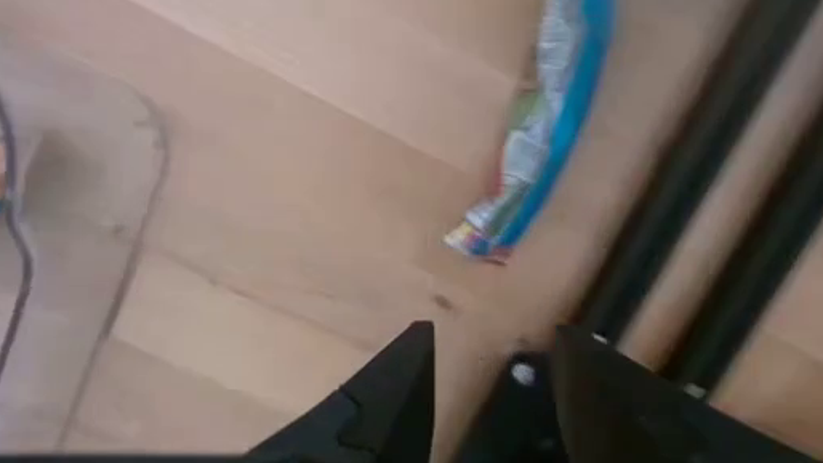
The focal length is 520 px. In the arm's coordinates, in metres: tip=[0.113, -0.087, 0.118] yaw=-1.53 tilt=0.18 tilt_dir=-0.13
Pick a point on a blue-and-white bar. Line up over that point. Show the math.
Blue-and-white bar: at (541, 119)
Spot straight below the gripper: (470, 248)
Offset right in the picture ≈ 0.031 m
Offset up in the picture ≈ 0.055 m
Picture right, in the arm's axes = (cos(yaw), sin(yaw)) = (cos(-1.53), sin(-1.53)) = (0.041, -0.999)
Picture up, in the arm's axes = (-sin(yaw), cos(yaw)) = (0.999, 0.041)
Move = offset right × picture right + offset up × picture up = 0.031 × (0.041, -0.999) + 0.055 × (0.999, 0.041) = (0.056, -0.029) m
Target = tip + move = (0.113, -0.087) + (0.056, -0.029) = (0.169, -0.116) m
Distance to move = √(0.056² + (-0.029)²) = 0.063 m
Lined up to begin with (within 0.02 m)? 0.063 ≥ 0.02, so no
